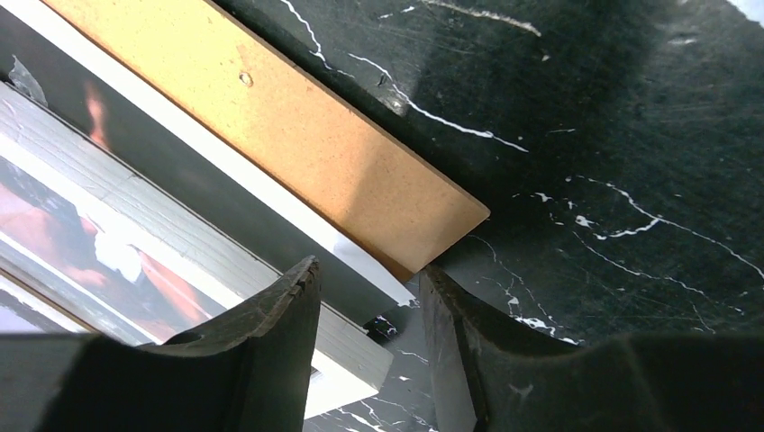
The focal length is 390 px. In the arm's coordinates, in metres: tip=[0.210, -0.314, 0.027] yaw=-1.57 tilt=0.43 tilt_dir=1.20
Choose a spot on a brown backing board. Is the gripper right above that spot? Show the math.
Brown backing board: pixel (330, 155)
Going straight down, the gripper lands at: (369, 264)
Error right in the picture ≈ -0.014 m
Error up in the picture ≈ 0.046 m
Picture right, in the arm's axes = (cos(yaw), sin(yaw)) = (cos(-1.57), sin(-1.57)) = (0.001, -1.000)
Picture up, in the arm's axes = (-sin(yaw), cos(yaw)) = (1.000, 0.001)
Move = error right × picture right + error up × picture up = -0.014 × (0.001, -1.000) + 0.046 × (1.000, 0.001) = (0.046, 0.014) m
Goal = tip + move = (0.210, -0.314) + (0.046, 0.014) = (0.256, -0.300) m
Distance to move = √(0.046² + 0.014²) = 0.048 m
Lined up (within 0.02 m)? 0.048 ≥ 0.02, so no
